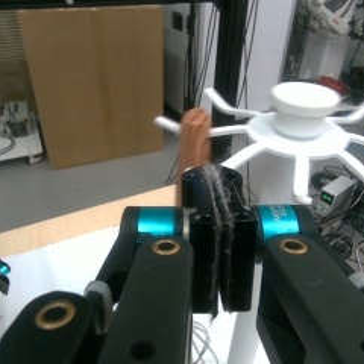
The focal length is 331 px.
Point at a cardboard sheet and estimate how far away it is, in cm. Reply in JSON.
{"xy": [91, 81], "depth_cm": 181.8}
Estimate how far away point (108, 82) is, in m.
1.86
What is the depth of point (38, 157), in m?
2.04
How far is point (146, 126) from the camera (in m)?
2.12
